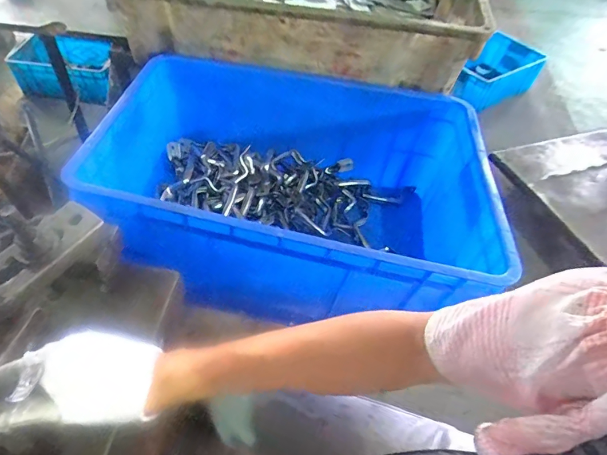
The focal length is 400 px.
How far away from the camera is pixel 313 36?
61.9 cm

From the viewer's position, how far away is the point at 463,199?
61.0 centimetres

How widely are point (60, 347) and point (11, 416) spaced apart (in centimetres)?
4.9

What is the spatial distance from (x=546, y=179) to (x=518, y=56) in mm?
955

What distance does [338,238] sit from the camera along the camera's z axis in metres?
0.678

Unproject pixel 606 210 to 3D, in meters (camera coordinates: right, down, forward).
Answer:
(0.957, -0.056, 1.362)

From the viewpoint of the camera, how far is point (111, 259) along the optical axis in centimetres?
40.2

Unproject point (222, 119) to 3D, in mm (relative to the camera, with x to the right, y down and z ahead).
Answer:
(-152, -199, 727)

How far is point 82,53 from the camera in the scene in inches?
77.72

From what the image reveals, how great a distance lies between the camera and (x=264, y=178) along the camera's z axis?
67.9 cm

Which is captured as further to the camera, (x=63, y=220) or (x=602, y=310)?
(x=63, y=220)

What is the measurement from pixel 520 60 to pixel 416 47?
179.4 centimetres

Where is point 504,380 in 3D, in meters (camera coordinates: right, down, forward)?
(0.122, 0.094, 0.256)

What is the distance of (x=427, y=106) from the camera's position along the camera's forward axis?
63.4 cm

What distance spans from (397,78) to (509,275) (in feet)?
1.234

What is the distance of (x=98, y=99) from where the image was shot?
175.0 centimetres

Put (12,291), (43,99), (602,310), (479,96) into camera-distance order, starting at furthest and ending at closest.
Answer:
(479,96), (43,99), (12,291), (602,310)

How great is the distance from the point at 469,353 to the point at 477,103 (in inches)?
74.61

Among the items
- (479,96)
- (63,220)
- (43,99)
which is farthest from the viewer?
(479,96)

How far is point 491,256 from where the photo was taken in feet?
1.579

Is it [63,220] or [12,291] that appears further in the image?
[63,220]

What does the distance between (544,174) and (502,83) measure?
60.3 cm

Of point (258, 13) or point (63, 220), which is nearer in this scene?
point (63, 220)
